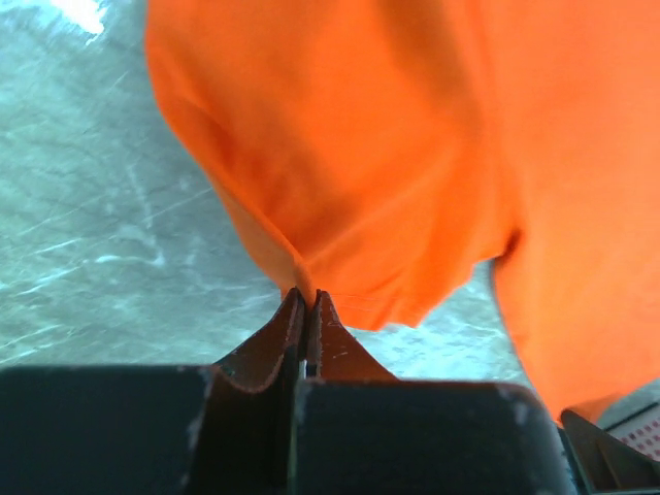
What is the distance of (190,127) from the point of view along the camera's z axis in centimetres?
13.1

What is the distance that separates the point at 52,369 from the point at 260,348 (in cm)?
5.8

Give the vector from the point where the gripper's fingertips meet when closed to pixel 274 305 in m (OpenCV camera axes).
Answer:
(-0.020, 0.009, 0.048)

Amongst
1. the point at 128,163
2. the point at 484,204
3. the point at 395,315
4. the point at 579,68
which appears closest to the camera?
the point at 128,163

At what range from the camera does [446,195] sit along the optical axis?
181mm

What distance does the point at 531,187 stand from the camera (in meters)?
0.194

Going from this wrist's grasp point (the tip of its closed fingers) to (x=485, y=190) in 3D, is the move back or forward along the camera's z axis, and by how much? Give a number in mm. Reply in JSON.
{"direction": "forward", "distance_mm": 33}

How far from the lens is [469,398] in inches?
1.27

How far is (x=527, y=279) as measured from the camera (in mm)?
239

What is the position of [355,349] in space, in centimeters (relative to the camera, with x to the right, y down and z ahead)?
(0.6, 2.2, 9.0)

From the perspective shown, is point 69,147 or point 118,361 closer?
point 69,147

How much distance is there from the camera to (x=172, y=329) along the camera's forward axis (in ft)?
0.618

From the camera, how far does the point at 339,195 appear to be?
0.165 metres

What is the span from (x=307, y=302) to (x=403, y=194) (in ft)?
0.231

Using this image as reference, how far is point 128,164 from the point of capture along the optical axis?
132mm

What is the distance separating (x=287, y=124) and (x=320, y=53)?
0.026 metres

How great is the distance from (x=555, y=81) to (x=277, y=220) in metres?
0.125

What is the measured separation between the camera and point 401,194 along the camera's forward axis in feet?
0.563

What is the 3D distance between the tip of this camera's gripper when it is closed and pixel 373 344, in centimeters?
10.8

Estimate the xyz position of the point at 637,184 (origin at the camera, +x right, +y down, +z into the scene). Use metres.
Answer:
(0.167, -0.036, 0.215)

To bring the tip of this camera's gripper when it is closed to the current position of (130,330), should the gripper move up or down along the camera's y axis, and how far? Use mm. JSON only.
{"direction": "down", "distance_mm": 19}

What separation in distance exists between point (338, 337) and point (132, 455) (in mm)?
70

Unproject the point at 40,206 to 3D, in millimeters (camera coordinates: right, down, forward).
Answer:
(-96, -14, 133)

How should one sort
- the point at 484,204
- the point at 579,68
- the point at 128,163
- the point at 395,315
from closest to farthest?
the point at 128,163 → the point at 579,68 → the point at 484,204 → the point at 395,315

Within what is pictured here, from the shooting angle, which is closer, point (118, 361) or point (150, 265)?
point (150, 265)

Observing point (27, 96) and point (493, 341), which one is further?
point (493, 341)

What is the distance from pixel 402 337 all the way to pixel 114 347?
15.8 centimetres
